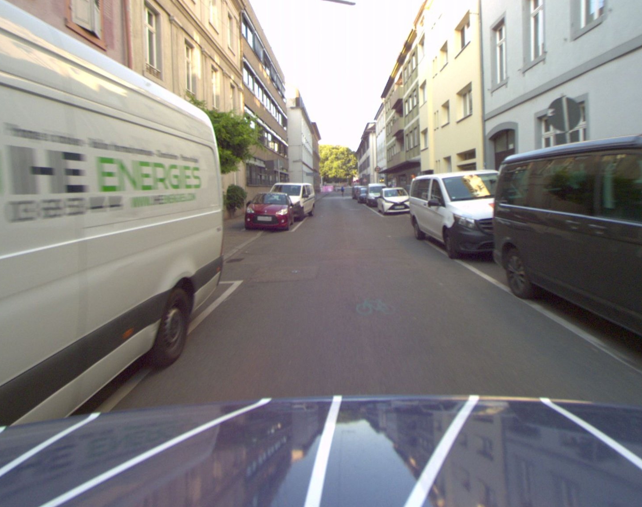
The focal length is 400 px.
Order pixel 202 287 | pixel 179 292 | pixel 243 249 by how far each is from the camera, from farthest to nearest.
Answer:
pixel 243 249, pixel 202 287, pixel 179 292

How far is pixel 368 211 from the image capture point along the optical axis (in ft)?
82.6

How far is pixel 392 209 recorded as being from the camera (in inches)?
841

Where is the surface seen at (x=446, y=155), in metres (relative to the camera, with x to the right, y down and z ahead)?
(6.82, -5.28, 21.03)

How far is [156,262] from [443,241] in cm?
673

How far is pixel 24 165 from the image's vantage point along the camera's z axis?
6.70 ft

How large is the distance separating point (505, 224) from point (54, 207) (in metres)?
5.27

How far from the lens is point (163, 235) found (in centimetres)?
351

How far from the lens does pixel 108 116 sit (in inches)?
108

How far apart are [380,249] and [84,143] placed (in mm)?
8932

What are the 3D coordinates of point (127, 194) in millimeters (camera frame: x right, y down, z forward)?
(-1391, -432, 2956)

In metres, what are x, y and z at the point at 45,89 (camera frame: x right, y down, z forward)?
(-1.51, -0.90, 2.18)

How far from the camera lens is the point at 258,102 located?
27.6m

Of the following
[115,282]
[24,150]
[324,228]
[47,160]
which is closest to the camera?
[24,150]

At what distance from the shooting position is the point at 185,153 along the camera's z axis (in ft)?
13.3

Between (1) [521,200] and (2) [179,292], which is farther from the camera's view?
(1) [521,200]

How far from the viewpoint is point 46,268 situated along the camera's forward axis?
2215mm

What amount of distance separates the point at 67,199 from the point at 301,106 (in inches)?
2473

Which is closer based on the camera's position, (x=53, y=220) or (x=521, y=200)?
(x=53, y=220)

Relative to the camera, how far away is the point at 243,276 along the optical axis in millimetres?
8383

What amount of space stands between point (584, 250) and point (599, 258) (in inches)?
10.2

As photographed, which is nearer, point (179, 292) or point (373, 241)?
point (179, 292)

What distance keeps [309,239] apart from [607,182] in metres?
10.4
